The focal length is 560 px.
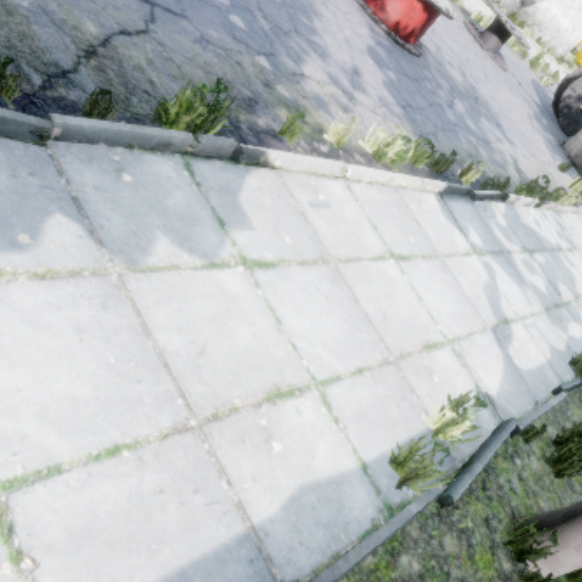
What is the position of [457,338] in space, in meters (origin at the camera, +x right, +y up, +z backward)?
(1.66, -0.48, -5.36)

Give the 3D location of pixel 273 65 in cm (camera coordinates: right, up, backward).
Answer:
(-13, 239, -652)

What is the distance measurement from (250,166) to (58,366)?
2.69m

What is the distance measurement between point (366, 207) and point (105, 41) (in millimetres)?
2629

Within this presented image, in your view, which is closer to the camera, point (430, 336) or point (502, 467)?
point (502, 467)

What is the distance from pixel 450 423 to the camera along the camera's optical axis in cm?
403

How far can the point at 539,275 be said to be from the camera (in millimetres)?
8184

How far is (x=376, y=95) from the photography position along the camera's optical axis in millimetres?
8217

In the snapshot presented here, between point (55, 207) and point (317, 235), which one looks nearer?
point (55, 207)

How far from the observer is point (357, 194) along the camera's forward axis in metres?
5.90

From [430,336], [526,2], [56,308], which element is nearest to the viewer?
[56,308]

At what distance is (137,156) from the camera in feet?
13.5

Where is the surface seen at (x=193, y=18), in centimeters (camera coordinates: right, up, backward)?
(-88, 257, -596)

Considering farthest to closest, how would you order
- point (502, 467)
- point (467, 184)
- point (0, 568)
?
point (467, 184), point (502, 467), point (0, 568)

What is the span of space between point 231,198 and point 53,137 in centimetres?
126

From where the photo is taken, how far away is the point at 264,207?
15.4 feet

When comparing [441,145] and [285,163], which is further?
[441,145]

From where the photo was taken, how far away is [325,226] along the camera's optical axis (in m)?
5.11

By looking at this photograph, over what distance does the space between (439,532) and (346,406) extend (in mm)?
1067

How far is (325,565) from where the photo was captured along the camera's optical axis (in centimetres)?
287

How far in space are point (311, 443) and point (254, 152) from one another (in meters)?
2.54

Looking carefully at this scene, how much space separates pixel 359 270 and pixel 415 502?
224cm

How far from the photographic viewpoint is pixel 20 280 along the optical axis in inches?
116
